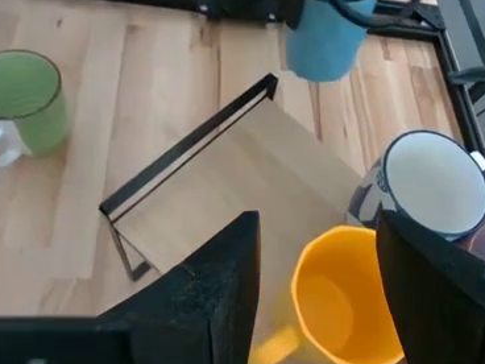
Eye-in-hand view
- A stop to keep the white mug at x=425, y=182 from being shoved away by the gripper should go on which side of the white mug at x=425, y=182, left or right, in the camera's view?
= right
- To keep a tool well away from the orange mug at x=336, y=333, on which side of the white mug at x=425, y=182 should it wait, right or left in the image?
= right
